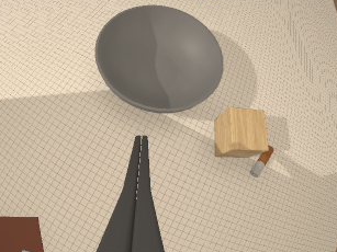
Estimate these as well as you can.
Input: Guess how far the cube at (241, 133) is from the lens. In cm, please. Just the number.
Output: 24.8
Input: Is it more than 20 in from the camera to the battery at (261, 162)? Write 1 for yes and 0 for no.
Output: 0
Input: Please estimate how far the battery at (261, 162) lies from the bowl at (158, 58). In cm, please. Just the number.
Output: 21.4
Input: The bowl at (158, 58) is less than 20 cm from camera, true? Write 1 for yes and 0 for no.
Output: 0
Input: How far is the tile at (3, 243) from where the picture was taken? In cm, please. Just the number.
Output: 19.3
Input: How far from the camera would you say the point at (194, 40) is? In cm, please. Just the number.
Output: 30.5
